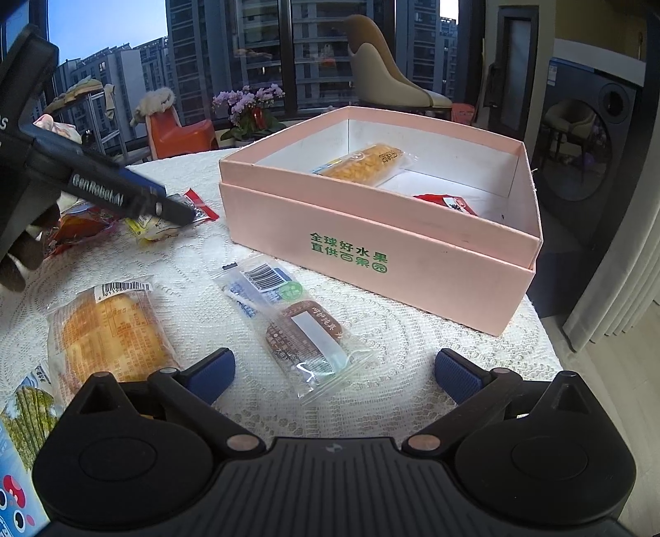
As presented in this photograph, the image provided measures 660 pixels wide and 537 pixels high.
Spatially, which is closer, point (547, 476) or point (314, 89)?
point (547, 476)

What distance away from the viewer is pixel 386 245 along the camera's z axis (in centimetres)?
14.9

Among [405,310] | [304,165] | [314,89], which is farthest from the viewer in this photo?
[314,89]

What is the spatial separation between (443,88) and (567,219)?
55.18 inches

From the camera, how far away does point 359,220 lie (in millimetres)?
144

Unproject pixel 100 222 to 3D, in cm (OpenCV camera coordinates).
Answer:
(-22.2, -5.5, 22.9)

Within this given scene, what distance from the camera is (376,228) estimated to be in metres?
0.143

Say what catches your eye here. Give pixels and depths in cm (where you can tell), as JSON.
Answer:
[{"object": "bread packet", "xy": [109, 326], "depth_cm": 12.9}, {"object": "long yellow bar", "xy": [363, 163], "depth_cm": 24.9}, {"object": "pink box", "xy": [371, 248], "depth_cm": 15.3}, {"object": "red packet", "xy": [450, 203]}, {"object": "brown cake", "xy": [300, 337], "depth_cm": 15.6}]

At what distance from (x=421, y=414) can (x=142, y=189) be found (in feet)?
0.640

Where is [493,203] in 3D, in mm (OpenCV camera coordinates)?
(152, -73, 260)

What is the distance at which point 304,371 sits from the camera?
0.463 feet

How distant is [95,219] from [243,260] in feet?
0.579

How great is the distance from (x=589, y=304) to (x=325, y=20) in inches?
83.07

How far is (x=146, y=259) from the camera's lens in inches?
8.19

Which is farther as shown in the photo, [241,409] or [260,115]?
[260,115]

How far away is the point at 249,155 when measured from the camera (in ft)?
0.585

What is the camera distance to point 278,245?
0.181m

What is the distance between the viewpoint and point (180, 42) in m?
1.503
